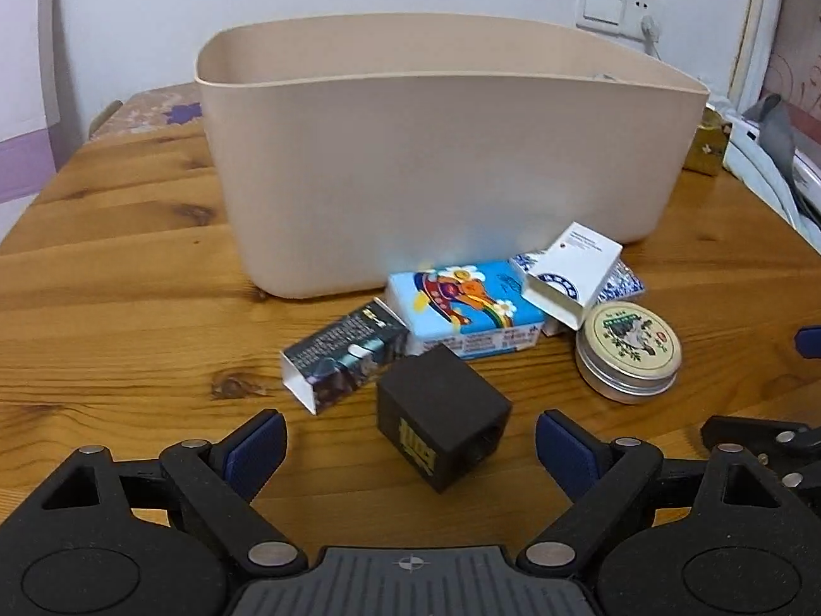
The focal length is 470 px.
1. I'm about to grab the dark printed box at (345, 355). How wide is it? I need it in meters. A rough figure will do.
It's about 0.03m across.
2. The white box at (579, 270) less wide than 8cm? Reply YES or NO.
YES.
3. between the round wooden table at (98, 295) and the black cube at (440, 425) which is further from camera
The round wooden table lies farther out.
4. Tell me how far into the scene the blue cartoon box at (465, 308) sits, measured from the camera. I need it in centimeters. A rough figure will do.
Close to 21cm.
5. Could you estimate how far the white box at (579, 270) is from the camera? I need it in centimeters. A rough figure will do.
It's 21cm away.
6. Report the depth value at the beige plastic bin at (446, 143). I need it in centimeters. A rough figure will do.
Estimated at 19cm.
